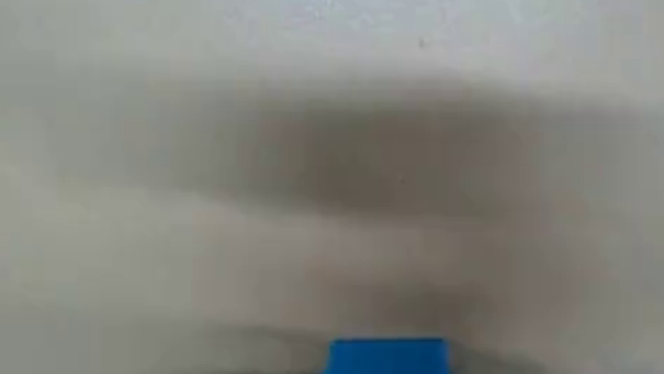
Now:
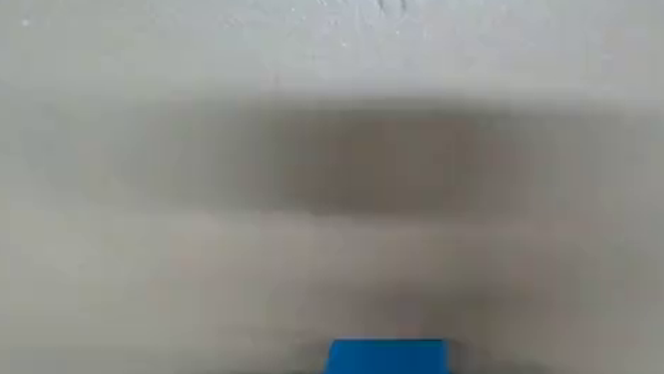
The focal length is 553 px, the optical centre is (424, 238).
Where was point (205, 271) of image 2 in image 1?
[111, 180]
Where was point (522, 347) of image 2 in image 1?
[444, 291]
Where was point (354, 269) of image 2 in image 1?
[270, 191]
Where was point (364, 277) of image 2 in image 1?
[280, 201]
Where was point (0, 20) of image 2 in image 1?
out of view
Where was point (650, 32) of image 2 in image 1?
out of view
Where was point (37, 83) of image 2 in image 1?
out of view
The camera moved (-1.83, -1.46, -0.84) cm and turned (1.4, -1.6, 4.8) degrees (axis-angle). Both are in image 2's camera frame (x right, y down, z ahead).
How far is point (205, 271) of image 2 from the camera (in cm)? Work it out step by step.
Same point in image 1: (111, 180)
Lens distortion: small
With the camera's turn undone = (111, 180) rotated by (-1.4, 1.6, -4.8) degrees = (128, 220)
Disparity in x = 128 − 205 = -77 px
Pixels from centre = 128 − 424 = -296 px
Depth = (focal length × move right − pixels from centre × move ahead) ÷ disparity = (553 × (-1.83) − (-296) × (-0.84)) ÷ (-77) = (-1011.99 − 248.64) ÷ (-77) = -1260.63 ÷ (-77) = 16.4 cm
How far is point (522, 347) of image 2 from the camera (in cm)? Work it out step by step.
Same point in image 1: (444, 291)
Lens distortion: small
With the camera's turn undone = (444, 291) rotated by (-1.4, 1.6, -4.8) degrees = (464, 302)
Disparity in x = 464 − 522 = -58 px
Pixels from centre = 464 − 424 = 40 px
Depth = (focal length × move right − pixels from centre × move ahead) ÷ disparity = (553 × (-1.83) − 40 × (-0.84)) ÷ (-58) = (-1011.99 − (-33.6)) ÷ (-58) = -978.39 ÷ (-58) = 16.9 cm
